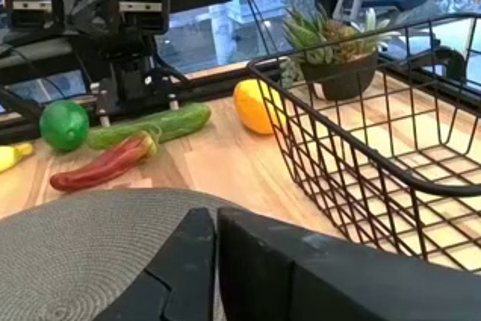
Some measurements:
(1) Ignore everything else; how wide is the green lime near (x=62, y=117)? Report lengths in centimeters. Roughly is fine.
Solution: Roughly 7 cm.
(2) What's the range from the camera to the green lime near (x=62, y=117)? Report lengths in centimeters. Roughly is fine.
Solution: Roughly 66 cm.
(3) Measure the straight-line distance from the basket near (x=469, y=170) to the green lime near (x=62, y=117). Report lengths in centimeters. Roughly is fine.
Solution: Roughly 47 cm.
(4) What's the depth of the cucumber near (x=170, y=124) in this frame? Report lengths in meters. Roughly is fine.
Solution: Roughly 0.63 m.
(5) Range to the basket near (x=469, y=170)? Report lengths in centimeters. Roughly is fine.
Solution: Roughly 44 cm.
